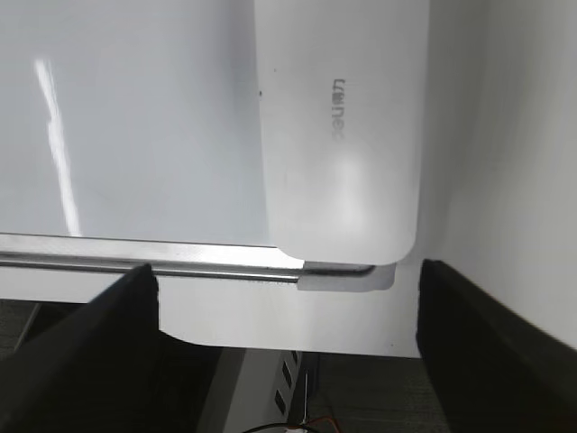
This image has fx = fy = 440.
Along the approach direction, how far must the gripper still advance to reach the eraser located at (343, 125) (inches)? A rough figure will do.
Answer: 3 inches
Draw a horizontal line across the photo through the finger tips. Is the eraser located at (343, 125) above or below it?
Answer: above
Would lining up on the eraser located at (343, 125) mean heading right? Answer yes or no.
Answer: yes
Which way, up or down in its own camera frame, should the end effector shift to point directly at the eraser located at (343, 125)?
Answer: up
